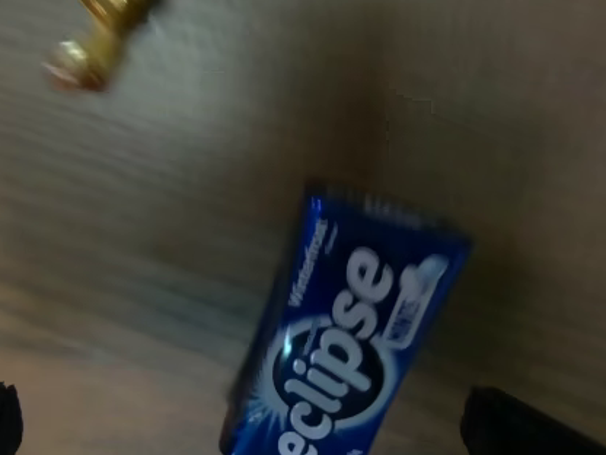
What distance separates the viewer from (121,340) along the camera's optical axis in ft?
0.544

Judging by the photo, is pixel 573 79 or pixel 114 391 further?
pixel 114 391

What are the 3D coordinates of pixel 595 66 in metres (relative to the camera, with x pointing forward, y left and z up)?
(0.142, -0.080, 0.044)

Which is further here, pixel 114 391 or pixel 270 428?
pixel 114 391

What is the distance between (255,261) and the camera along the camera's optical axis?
15.7cm

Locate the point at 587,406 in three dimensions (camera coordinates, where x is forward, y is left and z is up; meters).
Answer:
(0.166, -0.093, -0.059)

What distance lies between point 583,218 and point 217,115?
114mm

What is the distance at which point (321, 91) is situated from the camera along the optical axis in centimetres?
14.5

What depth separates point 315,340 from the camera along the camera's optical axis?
0.431 ft

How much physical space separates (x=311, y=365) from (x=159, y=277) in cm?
6.2

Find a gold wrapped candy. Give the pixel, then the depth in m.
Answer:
(107,16), 0.134 m

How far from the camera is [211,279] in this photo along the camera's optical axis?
0.523 feet

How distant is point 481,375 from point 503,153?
7.3cm

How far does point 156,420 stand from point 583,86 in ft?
0.581

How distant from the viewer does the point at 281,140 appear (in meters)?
0.148

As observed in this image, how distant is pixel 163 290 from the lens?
161 millimetres

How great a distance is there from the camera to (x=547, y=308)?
0.158m

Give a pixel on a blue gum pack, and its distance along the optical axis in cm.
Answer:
(350,344), 13.1 cm
